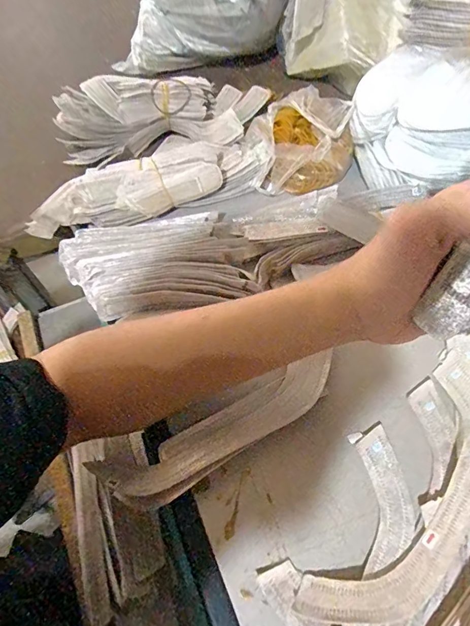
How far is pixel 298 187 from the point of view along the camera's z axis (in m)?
0.422

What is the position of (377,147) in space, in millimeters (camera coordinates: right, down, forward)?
(144, -168, 389)

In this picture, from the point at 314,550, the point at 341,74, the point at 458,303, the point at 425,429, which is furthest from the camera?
the point at 341,74

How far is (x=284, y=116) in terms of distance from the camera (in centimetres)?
43.3

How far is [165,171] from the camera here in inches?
15.77

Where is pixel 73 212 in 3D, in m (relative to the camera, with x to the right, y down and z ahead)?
(-0.170, -0.106, 0.403)

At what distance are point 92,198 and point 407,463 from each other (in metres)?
0.384

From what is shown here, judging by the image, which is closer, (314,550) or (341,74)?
(314,550)

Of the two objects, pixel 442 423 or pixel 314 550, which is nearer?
pixel 314 550

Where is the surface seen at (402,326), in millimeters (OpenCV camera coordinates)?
(103, 8, 235)

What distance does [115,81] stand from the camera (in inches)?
18.13

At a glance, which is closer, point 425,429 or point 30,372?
point 30,372

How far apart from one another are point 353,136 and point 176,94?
0.217 meters

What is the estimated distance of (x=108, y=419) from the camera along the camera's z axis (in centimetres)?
29.4

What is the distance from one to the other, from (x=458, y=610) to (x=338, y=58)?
568 millimetres

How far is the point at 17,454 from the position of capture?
0.268 meters

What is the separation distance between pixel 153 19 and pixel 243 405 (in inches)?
21.90

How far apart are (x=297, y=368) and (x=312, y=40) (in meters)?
0.453

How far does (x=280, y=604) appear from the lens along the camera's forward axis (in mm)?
250

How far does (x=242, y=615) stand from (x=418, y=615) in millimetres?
111

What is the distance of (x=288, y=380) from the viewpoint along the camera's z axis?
12.47 inches

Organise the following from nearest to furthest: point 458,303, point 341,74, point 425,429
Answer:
point 458,303
point 425,429
point 341,74

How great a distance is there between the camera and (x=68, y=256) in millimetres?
371
